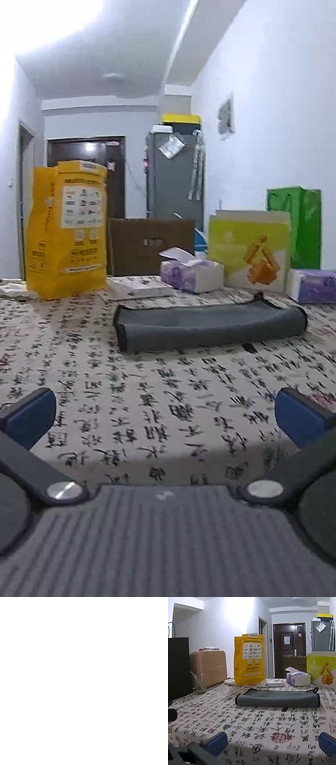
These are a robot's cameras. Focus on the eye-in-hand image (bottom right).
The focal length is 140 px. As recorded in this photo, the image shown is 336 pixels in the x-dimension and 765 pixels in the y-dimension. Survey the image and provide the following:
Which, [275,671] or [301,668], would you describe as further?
[275,671]

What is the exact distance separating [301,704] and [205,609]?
3.92 metres

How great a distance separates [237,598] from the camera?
3039mm

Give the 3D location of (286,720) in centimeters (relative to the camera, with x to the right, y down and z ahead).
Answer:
(8.9, 10.2, 34.9)

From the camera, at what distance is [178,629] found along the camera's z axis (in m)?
3.83

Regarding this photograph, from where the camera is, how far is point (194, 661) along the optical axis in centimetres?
78.8

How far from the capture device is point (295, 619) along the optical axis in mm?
4587

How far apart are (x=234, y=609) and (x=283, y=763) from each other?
11.412 feet

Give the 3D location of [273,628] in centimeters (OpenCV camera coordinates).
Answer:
(73.9, -198.8, 500.0)

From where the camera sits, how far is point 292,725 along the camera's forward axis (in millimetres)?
317

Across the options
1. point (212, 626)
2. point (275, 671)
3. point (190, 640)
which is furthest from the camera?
point (275, 671)

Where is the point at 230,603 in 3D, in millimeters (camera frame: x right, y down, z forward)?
(-594, -1939, 3107)

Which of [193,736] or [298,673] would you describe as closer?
[193,736]

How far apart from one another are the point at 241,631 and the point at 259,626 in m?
1.01

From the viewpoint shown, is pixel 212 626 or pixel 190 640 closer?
pixel 212 626

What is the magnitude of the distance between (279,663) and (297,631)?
4.619ft

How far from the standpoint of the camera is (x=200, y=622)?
3.49m

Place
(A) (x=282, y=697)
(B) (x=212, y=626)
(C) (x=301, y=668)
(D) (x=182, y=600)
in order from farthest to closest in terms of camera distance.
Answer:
(B) (x=212, y=626), (D) (x=182, y=600), (C) (x=301, y=668), (A) (x=282, y=697)

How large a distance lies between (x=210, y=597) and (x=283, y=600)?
2.21 metres

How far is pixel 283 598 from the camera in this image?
3.64m

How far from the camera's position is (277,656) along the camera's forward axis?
16.728ft

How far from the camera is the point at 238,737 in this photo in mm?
289

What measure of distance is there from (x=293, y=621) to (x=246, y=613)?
7.644 feet
